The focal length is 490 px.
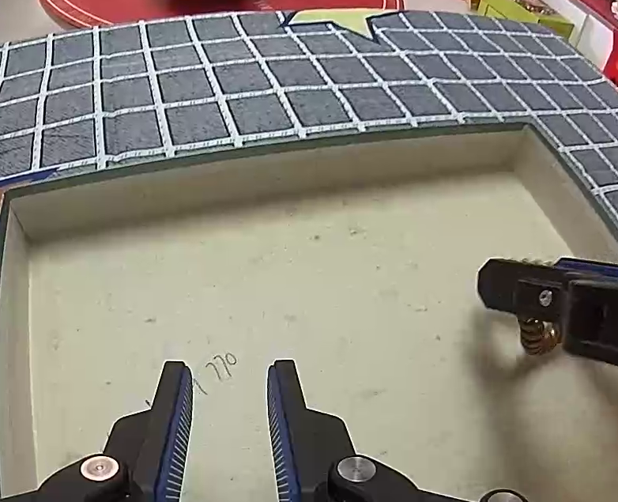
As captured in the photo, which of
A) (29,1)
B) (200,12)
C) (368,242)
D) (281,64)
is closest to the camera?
(368,242)

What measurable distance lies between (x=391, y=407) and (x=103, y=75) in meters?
0.283

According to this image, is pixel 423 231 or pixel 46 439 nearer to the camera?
pixel 46 439

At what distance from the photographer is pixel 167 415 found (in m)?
0.089

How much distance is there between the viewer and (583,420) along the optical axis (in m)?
0.189

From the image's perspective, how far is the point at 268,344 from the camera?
0.630 ft

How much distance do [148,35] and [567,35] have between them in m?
1.907

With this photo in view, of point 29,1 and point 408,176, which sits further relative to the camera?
point 29,1

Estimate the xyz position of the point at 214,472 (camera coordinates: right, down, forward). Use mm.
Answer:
(-31, 78, 157)

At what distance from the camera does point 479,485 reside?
0.166 metres

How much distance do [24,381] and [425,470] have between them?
15.6 centimetres

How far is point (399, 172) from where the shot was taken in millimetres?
257

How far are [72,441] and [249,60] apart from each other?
0.279m

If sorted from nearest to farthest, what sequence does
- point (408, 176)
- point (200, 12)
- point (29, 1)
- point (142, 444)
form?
point (142, 444) < point (408, 176) < point (200, 12) < point (29, 1)

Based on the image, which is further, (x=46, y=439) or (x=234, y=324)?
(x=234, y=324)

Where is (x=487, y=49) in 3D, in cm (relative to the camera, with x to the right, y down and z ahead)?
(17.1, -18.4, 40.7)

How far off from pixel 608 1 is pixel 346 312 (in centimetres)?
216.6

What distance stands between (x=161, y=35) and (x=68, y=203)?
215 millimetres

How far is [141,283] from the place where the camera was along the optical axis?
0.202m

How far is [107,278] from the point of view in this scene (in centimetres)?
20.0

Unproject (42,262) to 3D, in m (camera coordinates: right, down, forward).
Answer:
(-0.122, 0.006, 0.200)

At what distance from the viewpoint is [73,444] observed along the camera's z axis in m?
0.153

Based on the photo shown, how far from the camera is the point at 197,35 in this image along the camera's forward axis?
0.354 m
